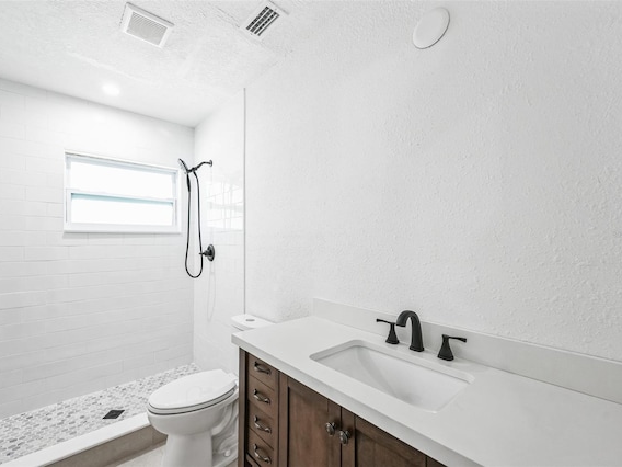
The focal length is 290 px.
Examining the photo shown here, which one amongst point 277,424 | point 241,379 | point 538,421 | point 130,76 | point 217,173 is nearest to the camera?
point 538,421

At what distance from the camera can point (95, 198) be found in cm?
248

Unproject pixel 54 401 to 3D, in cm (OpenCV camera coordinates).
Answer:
(-205, 134, 222)

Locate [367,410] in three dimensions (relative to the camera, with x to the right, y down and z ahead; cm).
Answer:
(14, 45, 75)

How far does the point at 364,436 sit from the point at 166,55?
231cm

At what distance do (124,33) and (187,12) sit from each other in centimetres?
45

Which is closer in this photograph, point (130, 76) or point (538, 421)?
point (538, 421)

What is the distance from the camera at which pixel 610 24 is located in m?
0.83

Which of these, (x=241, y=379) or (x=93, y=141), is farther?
(x=93, y=141)

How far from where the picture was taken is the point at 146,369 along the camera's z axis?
2658 mm

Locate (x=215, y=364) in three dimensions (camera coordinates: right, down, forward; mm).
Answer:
(-874, 1181, 2581)

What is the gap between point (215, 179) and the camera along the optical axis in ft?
8.64

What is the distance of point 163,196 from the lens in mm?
2870

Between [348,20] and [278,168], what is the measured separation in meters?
0.88

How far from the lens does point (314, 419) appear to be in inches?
36.4

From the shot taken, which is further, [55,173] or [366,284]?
[55,173]

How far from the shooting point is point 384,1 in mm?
1340

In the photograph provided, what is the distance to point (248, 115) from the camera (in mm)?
2217

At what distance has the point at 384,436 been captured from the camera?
0.74 meters

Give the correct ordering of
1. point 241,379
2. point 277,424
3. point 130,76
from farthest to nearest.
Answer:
point 130,76
point 241,379
point 277,424

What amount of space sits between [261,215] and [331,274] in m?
0.77

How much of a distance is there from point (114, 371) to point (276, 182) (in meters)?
2.24

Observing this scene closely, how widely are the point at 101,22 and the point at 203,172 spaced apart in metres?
1.40
